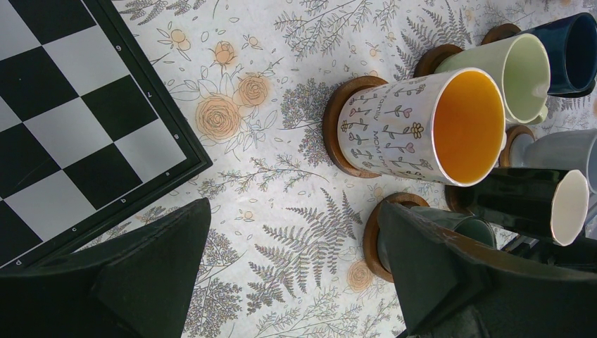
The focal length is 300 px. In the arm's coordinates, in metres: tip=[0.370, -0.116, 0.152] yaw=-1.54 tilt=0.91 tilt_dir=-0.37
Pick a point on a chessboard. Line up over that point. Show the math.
Chessboard: pixel (100, 147)
Going straight down, the gripper lands at: (228, 185)
Error right in the picture ≈ -0.095 m
Error up in the picture ≈ 0.033 m
Picture right, in the arm's axes = (cos(yaw), sin(yaw)) = (cos(-1.54), sin(-1.54)) = (0.031, -1.000)
Picture up, in the arm's axes = (-sin(yaw), cos(yaw)) = (1.000, 0.031)
Move = error right × picture right + error up × picture up = -0.095 × (0.031, -1.000) + 0.033 × (1.000, 0.031) = (0.030, 0.096) m
Goal = tip + move = (0.370, -0.116) + (0.030, 0.096) = (0.400, -0.020) m
Length of the move = √(0.030² + 0.096²) = 0.101 m
Lined up to begin with (within 0.02 m)? 0.101 ≥ 0.02, so no
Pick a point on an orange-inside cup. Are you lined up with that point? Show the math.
Orange-inside cup: pixel (469, 122)
Going straight down, the gripper lands at: (228, 185)
Error right in the picture ≈ 0.181 m
Error up in the picture ≈ 0.055 m
Picture right, in the arm's axes = (cos(yaw), sin(yaw)) = (cos(-1.54), sin(-1.54)) = (0.031, -1.000)
Picture up, in the arm's axes = (-sin(yaw), cos(yaw)) = (1.000, 0.031)
Move = error right × picture right + error up × picture up = 0.181 × (0.031, -1.000) + 0.055 × (1.000, 0.031) = (0.061, -0.179) m
Goal = tip + move = (0.370, -0.116) + (0.061, -0.179) = (0.431, -0.295) m
Length of the move = √(0.061² + (-0.179)²) = 0.189 m
Lined up (within 0.02 m)? 0.189 ≥ 0.02, so no
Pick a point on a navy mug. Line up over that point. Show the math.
Navy mug: pixel (567, 35)
Going straight down, the gripper lands at: (228, 185)
Error right in the picture ≈ 0.355 m
Error up in the picture ≈ 0.161 m
Picture right, in the arm's axes = (cos(yaw), sin(yaw)) = (cos(-1.54), sin(-1.54)) = (0.031, -1.000)
Picture up, in the arm's axes = (-sin(yaw), cos(yaw)) = (1.000, 0.031)
Move = error right × picture right + error up × picture up = 0.355 × (0.031, -1.000) + 0.161 × (1.000, 0.031) = (0.172, -0.350) m
Goal = tip + move = (0.370, -0.116) + (0.172, -0.350) = (0.542, -0.466) m
Length of the move = √(0.172² + (-0.350)²) = 0.390 m
Lined up to begin with (within 0.02 m)? 0.390 ≥ 0.02, so no
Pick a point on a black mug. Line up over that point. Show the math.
Black mug: pixel (531, 200)
Going straight down, the gripper lands at: (228, 185)
Error right in the picture ≈ 0.304 m
Error up in the picture ≈ -0.021 m
Picture right, in the arm's axes = (cos(yaw), sin(yaw)) = (cos(-1.54), sin(-1.54)) = (0.031, -1.000)
Picture up, in the arm's axes = (-sin(yaw), cos(yaw)) = (1.000, 0.031)
Move = error right × picture right + error up × picture up = 0.304 × (0.031, -1.000) + (-0.021) × (1.000, 0.031) = (-0.012, -0.305) m
Goal = tip + move = (0.370, -0.116) + (-0.012, -0.305) = (0.358, -0.421) m
Length of the move = √((-0.012)² + (-0.305)²) = 0.305 m
Lined up to begin with (within 0.02 m)? 0.305 ≥ 0.02, so no
